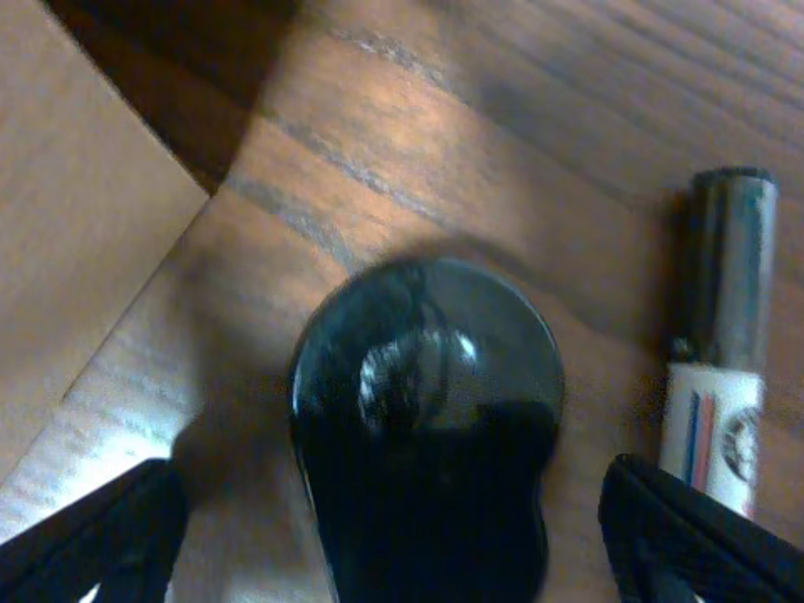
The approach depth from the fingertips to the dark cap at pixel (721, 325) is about 18 mm.
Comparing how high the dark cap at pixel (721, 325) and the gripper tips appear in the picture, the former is higher.
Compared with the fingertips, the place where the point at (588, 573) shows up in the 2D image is lower.
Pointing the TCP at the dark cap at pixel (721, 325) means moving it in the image up.
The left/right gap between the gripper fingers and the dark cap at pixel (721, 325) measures 62 mm to the right.
